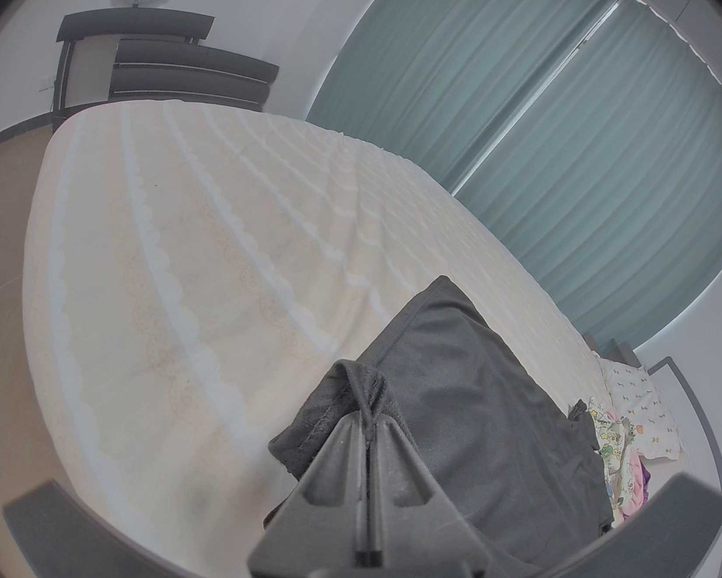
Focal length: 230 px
Tell me how far into the scene the surface at (313,378) sits, measured from the camera. (Unit: centimetres)
Answer: about 14.0 centimetres
Tell me how far into the scene the surface at (435,462) sits, measured from the camera. (Unit: centimetres)
Answer: about 12.7 centimetres
Tell me how far into the scene the surface at (354,333) sits, measured from the camera. (Unit: centimetres)
Answer: about 18.1 centimetres
Tell me how far into the scene the surface at (364,194) sits, measured from the camera. (Unit: centimetres)
Answer: about 40.6 centimetres
Tell me how far into the scene the surface at (236,438) sits, measured from the camera. (Unit: centimetres)
Answer: about 9.5 centimetres
Tell me how far into the scene the surface at (492,405) sits, measured from the camera. (Unit: centimetres)
Answer: about 19.5 centimetres
